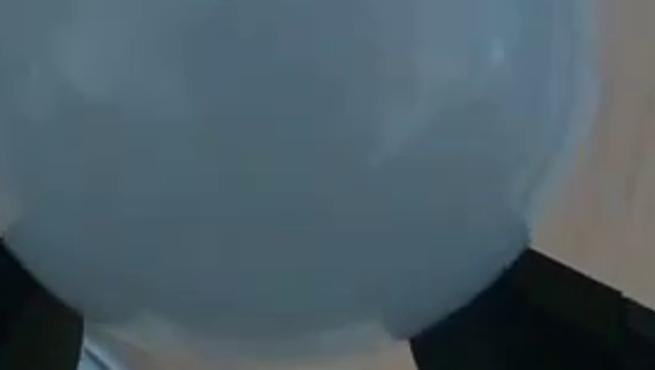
Prompt: From where this photo was taken, how far away is the white lightbulb at (269, 27)?
Response: Its depth is about 0.065 metres.

Prompt: Assess if point (89, 176) is at a larger distance from the camera than point (545, 227).
Response: No

Prompt: Depth reading at point (382, 138)?
Response: 0.069 metres.

Prompt: Is point (625, 171) or point (32, 39) the nearer one?
Response: Point (32, 39) sits closer.

Prompt: I'm wondering how far point (454, 229) is from the white lightbulb at (269, 27).
Response: About 0.024 metres, straight-line.

Prompt: distance camera point (44, 320)
Response: I'd estimate 0.080 metres.

Prompt: Estimate the true distance between point (382, 138) and point (44, 320).
Response: Roughly 0.040 metres in a straight line.

